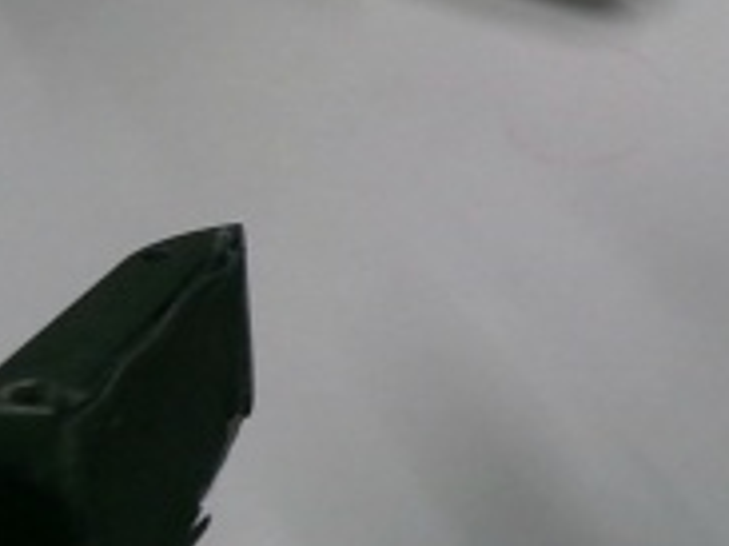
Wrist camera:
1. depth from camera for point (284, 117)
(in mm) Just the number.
224
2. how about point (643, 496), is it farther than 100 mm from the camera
Yes.
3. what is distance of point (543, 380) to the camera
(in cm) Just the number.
16.1
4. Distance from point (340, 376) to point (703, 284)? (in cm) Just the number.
7.3
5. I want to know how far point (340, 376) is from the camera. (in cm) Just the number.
17.6
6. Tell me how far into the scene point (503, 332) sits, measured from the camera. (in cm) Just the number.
17.0
